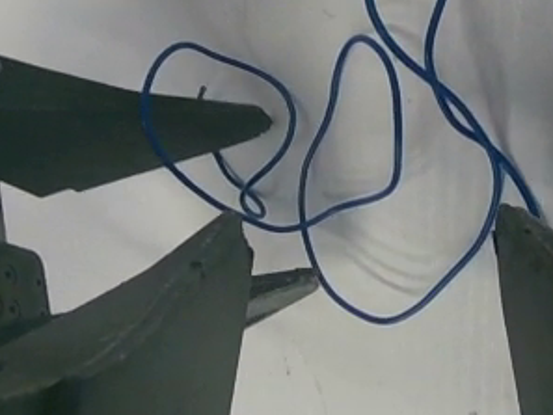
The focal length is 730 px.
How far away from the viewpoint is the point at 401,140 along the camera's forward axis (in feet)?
0.60

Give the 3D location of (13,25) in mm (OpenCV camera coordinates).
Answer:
(-123, -87, 356)

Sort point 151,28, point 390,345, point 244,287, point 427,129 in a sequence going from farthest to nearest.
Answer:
point 151,28 > point 390,345 > point 427,129 > point 244,287

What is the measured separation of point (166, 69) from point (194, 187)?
0.145ft

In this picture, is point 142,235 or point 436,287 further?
point 142,235

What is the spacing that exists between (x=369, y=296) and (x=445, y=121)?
0.07 m

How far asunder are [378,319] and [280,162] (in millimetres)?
57

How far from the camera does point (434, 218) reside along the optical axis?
185 millimetres

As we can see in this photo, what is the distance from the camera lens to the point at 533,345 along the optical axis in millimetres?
113

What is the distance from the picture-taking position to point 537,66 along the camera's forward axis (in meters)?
0.14

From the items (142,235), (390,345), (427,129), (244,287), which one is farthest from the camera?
(142,235)

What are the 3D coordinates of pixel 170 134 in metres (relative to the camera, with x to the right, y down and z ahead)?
(-0.030, -0.021, 0.213)

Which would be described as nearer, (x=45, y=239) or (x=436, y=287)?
(x=436, y=287)

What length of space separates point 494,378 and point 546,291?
9.4cm

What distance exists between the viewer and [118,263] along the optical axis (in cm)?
36.1

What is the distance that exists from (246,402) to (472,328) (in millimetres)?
142

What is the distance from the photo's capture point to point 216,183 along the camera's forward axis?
26.3cm

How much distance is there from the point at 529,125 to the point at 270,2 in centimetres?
8.7

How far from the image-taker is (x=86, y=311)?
0.10 metres

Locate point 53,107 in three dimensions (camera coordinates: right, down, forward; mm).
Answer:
(-55, -25, 188)

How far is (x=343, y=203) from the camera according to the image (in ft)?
0.70

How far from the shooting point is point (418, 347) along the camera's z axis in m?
0.21
